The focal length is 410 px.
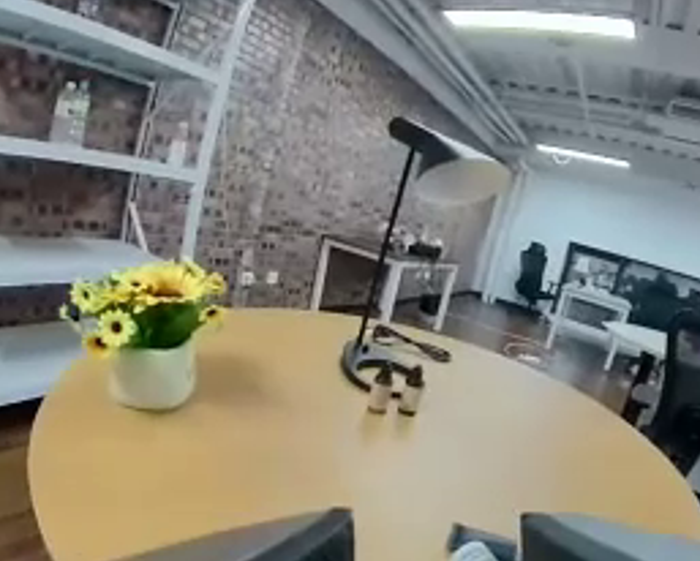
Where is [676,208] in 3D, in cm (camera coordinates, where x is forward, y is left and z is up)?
(421.7, -411.3, 100.9)

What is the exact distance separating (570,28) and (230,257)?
2.55 metres

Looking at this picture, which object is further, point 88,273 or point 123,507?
point 88,273

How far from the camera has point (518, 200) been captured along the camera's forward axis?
5.41 m

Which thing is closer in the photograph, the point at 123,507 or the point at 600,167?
the point at 123,507

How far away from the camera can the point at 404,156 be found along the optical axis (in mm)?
4037

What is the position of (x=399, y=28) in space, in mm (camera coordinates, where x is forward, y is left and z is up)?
(3288, -349, 2189)

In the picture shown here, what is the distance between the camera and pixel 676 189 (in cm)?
421.8

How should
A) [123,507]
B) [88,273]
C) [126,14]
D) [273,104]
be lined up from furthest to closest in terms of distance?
[273,104] > [126,14] > [88,273] > [123,507]

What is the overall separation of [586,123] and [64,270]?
5.06m

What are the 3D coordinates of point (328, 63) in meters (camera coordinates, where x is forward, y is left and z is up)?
(2.937, 0.204, 1.605)

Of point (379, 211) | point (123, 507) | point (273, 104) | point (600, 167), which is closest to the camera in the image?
point (123, 507)

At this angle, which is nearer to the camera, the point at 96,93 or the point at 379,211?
the point at 96,93

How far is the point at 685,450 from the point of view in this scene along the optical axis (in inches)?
37.29

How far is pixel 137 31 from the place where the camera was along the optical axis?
6.196 ft

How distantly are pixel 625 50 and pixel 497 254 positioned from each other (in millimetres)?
3415

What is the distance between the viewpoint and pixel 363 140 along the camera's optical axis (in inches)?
137.63

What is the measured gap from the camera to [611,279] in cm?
462.0

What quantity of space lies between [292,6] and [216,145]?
1.07 meters

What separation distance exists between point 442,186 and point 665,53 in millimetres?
3118

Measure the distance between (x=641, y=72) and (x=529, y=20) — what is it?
1966mm

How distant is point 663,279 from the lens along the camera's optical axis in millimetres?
4306

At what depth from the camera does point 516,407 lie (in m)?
0.73
